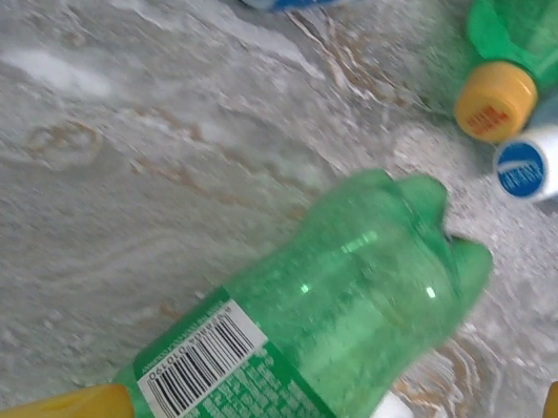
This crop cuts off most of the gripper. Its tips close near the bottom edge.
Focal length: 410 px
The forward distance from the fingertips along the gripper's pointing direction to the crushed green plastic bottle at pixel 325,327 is 18 mm.
